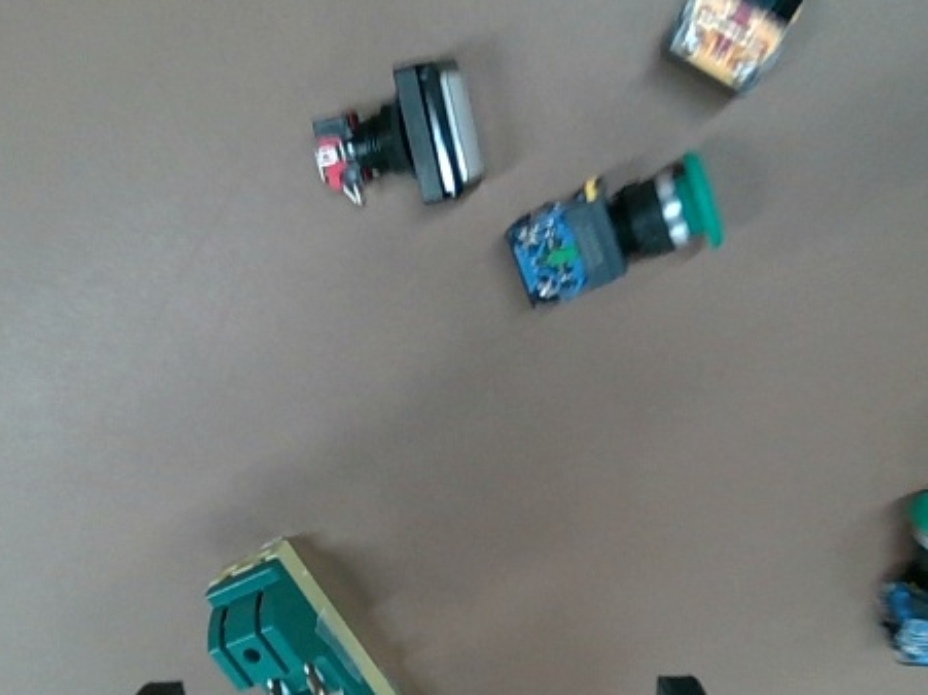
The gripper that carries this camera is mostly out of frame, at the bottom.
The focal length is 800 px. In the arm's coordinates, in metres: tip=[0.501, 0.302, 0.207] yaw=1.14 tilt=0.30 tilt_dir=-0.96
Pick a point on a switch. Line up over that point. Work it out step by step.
Switch: at (301, 656)
Going straight down, the gripper lands at: (518, 366)
Gap right in the picture ≈ -0.099 m
Gap up in the picture ≈ -0.135 m
Picture right, in the arm's axes = (cos(yaw), sin(yaw)) = (cos(1.14), sin(1.14)) = (0.418, 0.909)
Picture up, in the arm's axes = (-sin(yaw), cos(yaw)) = (-0.909, 0.418)
Move = gap right × picture right + gap up × picture up = -0.099 × (0.418, 0.909) + (-0.135) × (-0.909, 0.418) = (0.081, -0.146) m
Target = tip + move = (0.501, 0.302) + (0.081, -0.146) = (0.582, 0.156) m
Distance to move = √(0.081² + (-0.146)²) = 0.167 m
Lined up before the move (within 0.02 m)? 0.167 ≥ 0.02, so no
